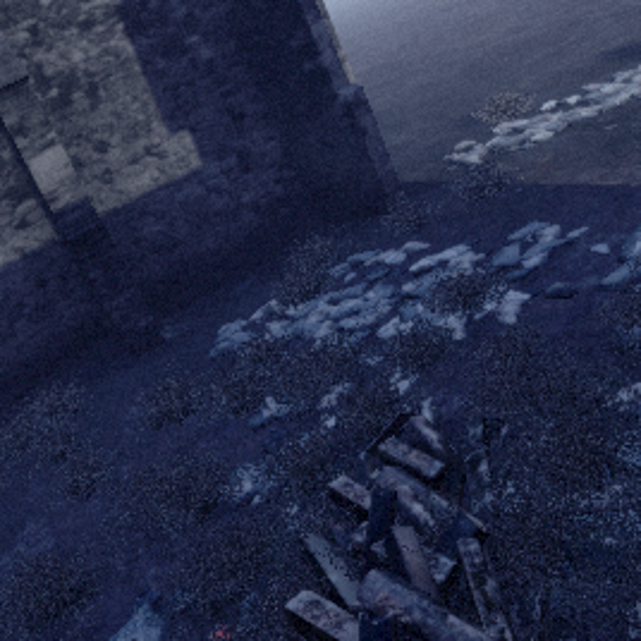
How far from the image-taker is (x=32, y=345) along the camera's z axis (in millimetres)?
13074

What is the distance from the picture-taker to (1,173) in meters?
12.3

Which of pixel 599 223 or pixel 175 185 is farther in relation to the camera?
pixel 175 185

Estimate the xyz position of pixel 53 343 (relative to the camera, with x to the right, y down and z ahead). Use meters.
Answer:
(-4.69, 0.35, 13.22)

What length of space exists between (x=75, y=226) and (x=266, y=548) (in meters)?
7.34

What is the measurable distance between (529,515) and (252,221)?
9939 millimetres

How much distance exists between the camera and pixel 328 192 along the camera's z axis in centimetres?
1432

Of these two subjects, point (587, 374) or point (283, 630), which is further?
point (587, 374)

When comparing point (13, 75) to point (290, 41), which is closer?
point (13, 75)

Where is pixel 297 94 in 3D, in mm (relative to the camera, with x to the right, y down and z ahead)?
(-434, -4117, 13449)

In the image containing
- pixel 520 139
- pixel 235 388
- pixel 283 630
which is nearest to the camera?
pixel 283 630

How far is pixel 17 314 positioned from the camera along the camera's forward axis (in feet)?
42.2

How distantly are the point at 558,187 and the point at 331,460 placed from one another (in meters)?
6.31

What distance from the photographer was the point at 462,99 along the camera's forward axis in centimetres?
2037

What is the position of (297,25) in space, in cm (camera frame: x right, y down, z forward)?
(-41, -509, 1265)

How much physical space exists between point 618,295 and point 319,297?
4.48 m

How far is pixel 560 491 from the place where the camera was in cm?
565

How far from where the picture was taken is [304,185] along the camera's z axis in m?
14.5

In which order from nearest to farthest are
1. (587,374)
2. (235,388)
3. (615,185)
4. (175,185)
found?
(587,374)
(235,388)
(615,185)
(175,185)

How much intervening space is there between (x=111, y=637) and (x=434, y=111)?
55.7 feet

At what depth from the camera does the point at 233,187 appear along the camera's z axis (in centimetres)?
1397

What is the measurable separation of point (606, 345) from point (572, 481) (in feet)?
7.49

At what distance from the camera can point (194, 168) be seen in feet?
44.6
